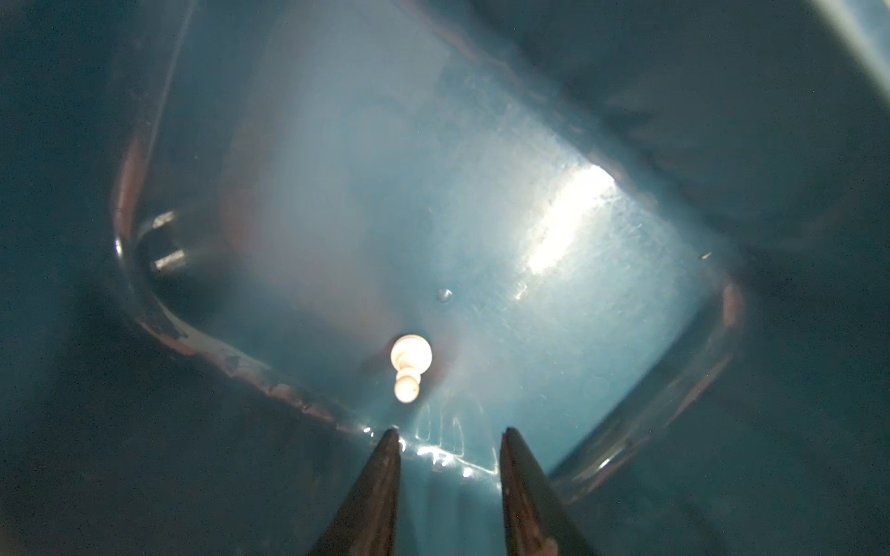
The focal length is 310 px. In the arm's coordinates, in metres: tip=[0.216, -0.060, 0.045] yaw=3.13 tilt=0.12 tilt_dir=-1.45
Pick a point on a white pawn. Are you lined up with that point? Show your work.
White pawn: pixel (412, 352)
Spot straight below the gripper: (444, 372)
Error right in the image ≈ -0.012 m
Error up in the image ≈ 0.013 m
Image right, in the arm's axes = (cos(yaw), sin(yaw)) = (cos(3.13), sin(3.13)) = (-1.000, 0.012)
Image up, in the arm's axes = (-sin(yaw), cos(yaw)) = (-0.012, -1.000)
Move = error right × image right + error up × image up = -0.012 × (-1.000, 0.012) + 0.013 × (-0.012, -1.000) = (0.012, -0.013) m
Target = tip + move = (0.216, -0.060) + (0.012, -0.013) = (0.228, -0.073) m
Length of the move = √(0.012² + (-0.013)²) = 0.018 m
Lined up (within 0.02 m)? 0.018 < 0.02, so yes
